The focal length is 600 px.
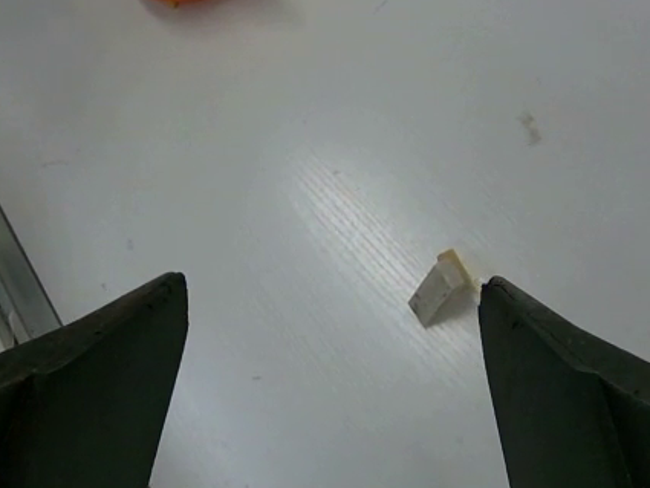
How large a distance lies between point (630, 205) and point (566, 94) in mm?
98

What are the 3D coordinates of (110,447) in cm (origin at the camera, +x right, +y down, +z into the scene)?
(-3.7, 3.5, 10.8)

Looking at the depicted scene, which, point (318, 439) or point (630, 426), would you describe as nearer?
point (630, 426)

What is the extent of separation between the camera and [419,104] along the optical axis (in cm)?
47.3

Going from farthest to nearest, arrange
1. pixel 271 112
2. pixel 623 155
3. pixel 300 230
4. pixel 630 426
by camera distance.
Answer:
pixel 271 112, pixel 300 230, pixel 623 155, pixel 630 426

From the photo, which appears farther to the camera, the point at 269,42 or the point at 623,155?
the point at 269,42

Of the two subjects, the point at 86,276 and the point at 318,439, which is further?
the point at 86,276

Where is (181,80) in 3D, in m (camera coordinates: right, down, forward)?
(-0.132, -0.151, 0.551)

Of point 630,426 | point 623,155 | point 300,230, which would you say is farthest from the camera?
point 300,230

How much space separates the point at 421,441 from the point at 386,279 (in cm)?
11.3

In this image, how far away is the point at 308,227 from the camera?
471 millimetres

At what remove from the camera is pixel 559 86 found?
17.45 inches

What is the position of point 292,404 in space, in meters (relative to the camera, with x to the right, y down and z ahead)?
(-0.022, 0.114, 0.435)

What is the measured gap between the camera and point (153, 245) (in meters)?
0.508

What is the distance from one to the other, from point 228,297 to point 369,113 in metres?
0.184

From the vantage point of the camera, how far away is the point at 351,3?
52.1 centimetres

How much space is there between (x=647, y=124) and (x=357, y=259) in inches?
9.14

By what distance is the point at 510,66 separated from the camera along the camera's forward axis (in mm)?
459

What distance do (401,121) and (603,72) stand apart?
157 millimetres

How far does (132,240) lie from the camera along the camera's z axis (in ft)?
1.690

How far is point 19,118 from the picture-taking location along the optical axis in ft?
1.960

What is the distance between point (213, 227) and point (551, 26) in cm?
31.6

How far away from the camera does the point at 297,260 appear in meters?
0.465
